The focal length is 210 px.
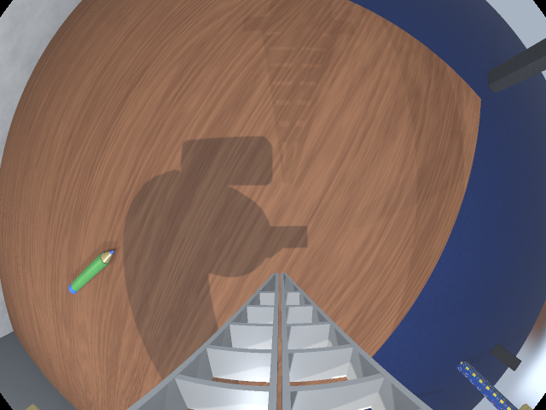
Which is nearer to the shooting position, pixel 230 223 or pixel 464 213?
pixel 230 223

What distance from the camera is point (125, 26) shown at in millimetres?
182

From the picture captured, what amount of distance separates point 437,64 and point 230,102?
0.284 metres

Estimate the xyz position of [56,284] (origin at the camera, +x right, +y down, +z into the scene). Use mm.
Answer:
(-387, 141, 201)

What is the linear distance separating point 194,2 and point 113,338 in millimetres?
511

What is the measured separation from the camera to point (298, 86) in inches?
7.10

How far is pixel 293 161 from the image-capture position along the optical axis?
0.601 ft

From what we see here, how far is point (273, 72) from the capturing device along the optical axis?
0.592 feet

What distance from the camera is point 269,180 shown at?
0.605ft

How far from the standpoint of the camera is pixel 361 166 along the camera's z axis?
181mm

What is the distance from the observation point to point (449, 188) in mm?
178

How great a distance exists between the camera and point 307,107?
0.181 metres

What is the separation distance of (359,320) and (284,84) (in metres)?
0.260

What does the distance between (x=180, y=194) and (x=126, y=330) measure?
216mm

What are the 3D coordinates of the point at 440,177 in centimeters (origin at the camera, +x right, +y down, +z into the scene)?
(19.0, -3.2, 17.9)

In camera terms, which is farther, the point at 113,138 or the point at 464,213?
the point at 464,213
